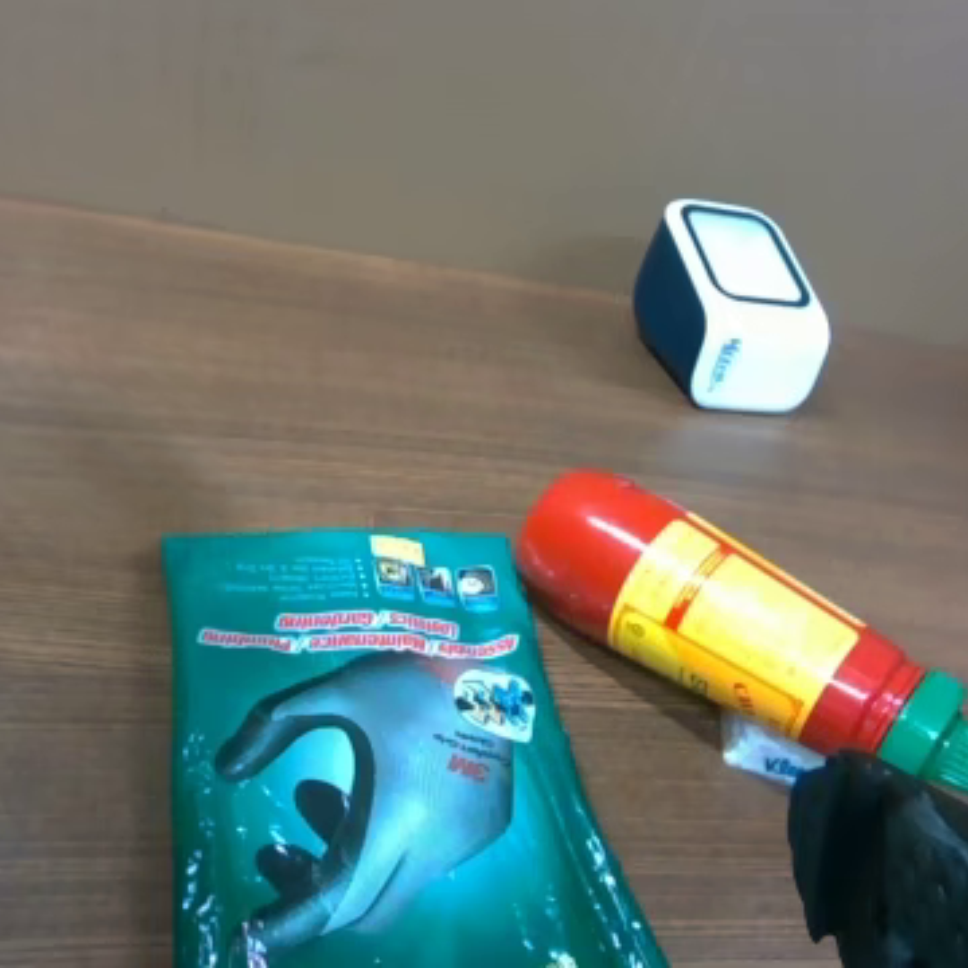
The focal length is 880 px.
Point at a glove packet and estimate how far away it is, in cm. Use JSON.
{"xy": [388, 842], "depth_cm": 24.4}
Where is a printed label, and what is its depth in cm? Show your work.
Pixel: (716, 622)
Edge pixels: (635, 569), (822, 687)
Size in pixels = √((822 − 635)² + (687 − 569)²) = 221 px
True size ≈ 7.1 cm
Distance = focal length × true size / size in pixels = 880 × 7.1 / 221 = 28.3 cm
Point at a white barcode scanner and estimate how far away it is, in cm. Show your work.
Pixel: (724, 299)
Edge pixels: (634, 297), (824, 316)
Size in pixels = √((824 − 634)² + (316 − 297)²) = 191 px
True size ≈ 11.7 cm
Distance = focal length × true size / size in pixels = 880 × 11.7 / 191 = 53.9 cm
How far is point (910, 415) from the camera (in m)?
0.590
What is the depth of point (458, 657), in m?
0.308
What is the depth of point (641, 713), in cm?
32.7
